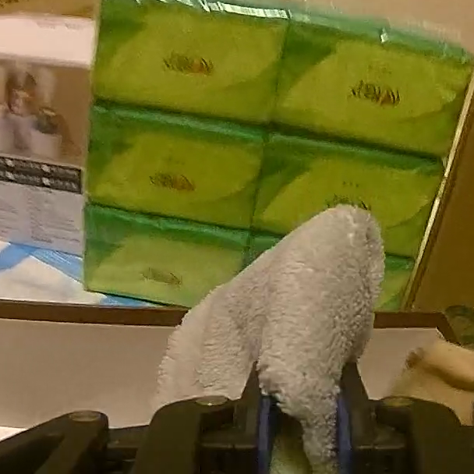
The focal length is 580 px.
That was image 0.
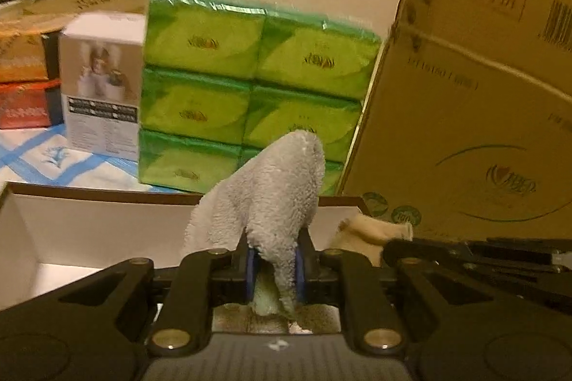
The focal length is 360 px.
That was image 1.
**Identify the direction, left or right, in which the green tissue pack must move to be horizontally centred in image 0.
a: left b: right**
b: right

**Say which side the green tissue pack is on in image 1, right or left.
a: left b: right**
a: left

